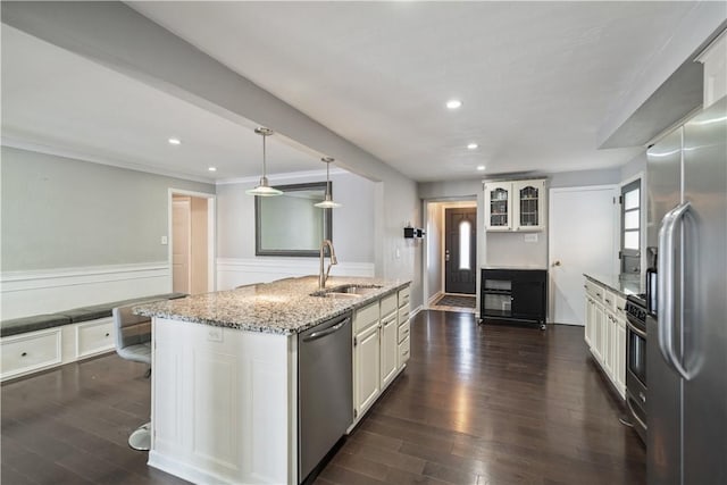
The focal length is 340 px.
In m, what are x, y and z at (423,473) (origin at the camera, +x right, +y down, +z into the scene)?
(0.34, 1.31, 1.92)

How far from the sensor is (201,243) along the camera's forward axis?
637 centimetres

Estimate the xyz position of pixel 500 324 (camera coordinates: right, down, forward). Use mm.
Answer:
(2144, 1281, 5277)

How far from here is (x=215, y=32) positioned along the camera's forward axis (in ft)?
5.60

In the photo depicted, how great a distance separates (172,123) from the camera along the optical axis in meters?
3.06

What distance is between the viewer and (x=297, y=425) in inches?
67.4

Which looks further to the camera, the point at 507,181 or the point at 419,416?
the point at 507,181

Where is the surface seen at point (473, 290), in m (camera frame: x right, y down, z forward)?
(2.55, 1.11, 7.83)

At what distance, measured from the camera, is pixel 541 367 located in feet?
11.4

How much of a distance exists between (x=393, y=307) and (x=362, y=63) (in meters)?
1.94

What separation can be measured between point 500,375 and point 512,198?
3.07m

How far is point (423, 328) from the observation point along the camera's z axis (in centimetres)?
500

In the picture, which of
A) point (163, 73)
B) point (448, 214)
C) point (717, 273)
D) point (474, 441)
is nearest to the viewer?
point (717, 273)

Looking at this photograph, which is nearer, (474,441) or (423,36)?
(423,36)

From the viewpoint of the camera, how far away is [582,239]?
5.13 metres

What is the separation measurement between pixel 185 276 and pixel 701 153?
6.93m

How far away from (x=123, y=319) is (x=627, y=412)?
373cm

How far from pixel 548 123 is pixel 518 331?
10.00 ft

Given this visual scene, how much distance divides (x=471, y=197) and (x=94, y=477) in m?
5.66

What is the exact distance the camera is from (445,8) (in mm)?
1514

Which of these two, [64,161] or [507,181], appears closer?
[64,161]

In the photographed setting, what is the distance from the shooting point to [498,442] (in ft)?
7.22

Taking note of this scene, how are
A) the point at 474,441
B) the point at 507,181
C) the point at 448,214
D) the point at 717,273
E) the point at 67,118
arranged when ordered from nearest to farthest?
the point at 717,273 < the point at 474,441 < the point at 67,118 < the point at 507,181 < the point at 448,214
